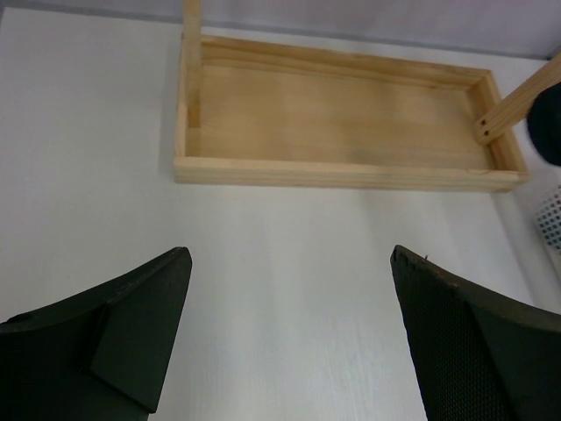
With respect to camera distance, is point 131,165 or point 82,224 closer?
point 82,224

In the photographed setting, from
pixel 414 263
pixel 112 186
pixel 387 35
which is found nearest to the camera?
pixel 414 263

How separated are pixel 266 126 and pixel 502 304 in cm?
49.9

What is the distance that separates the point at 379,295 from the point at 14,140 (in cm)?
55.0

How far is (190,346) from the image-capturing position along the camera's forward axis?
16.28 inches

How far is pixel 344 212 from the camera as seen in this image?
0.53m

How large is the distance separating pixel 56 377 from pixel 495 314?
94 mm

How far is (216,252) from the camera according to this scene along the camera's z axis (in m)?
0.46

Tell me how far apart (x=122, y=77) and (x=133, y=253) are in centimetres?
28.6

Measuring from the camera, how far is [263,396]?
1.343 ft

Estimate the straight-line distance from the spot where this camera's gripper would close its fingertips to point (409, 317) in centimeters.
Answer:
5.5

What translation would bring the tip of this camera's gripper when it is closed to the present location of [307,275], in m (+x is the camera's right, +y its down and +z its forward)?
(0.030, 0.071, 0.327)

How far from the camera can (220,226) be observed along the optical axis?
477mm

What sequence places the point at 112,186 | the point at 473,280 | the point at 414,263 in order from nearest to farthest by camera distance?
the point at 414,263, the point at 112,186, the point at 473,280

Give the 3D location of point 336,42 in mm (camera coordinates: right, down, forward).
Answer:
(101, -331, 670)

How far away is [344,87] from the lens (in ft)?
2.02

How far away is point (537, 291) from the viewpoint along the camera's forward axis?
543 millimetres

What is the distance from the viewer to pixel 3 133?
0.46 meters

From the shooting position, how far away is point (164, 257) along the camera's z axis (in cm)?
13.1

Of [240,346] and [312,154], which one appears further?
[312,154]

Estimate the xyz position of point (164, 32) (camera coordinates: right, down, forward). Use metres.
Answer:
(-0.208, -0.308, 0.584)

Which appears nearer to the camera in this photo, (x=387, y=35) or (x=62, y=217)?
(x=62, y=217)

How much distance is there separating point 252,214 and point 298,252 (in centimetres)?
8.5

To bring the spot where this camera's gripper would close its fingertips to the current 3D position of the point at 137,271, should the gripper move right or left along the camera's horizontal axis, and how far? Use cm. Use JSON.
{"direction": "left", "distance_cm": 5.0}

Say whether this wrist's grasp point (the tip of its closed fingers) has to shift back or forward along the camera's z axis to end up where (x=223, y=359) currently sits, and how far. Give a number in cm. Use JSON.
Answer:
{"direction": "forward", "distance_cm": 26.7}

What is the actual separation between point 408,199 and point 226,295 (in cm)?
32.5

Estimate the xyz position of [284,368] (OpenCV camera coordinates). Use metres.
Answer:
(-0.001, 0.197, 0.425)
